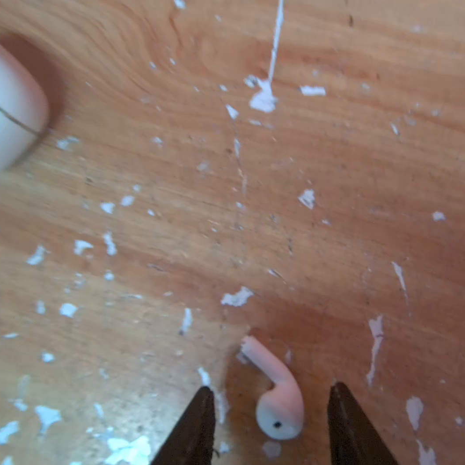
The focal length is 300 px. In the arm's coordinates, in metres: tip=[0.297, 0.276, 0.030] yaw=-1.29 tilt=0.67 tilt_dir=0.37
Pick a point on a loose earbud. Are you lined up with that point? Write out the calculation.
Loose earbud: pixel (279, 400)
Where the gripper would land if lowered straight down: (271, 391)
Error right in the image ≈ 0.003 m
Error up in the image ≈ -0.002 m
Image right, in the arm's axes = (cos(yaw), sin(yaw)) = (cos(-1.29), sin(-1.29)) = (0.277, -0.961)
Image up, in the arm's axes = (-sin(yaw), cos(yaw)) = (0.961, 0.277)
Move = error right × image right + error up × image up = 0.003 × (0.277, -0.961) + (-0.002) × (0.961, 0.277) = (-0.001, -0.003) m
Goal = tip + move = (0.297, 0.276) + (-0.001, -0.003) = (0.296, 0.273) m
Length of the move = √((-0.001)² + (-0.003)²) = 0.003 m
Lined up (within 0.02 m)? 0.003 < 0.02, so yes
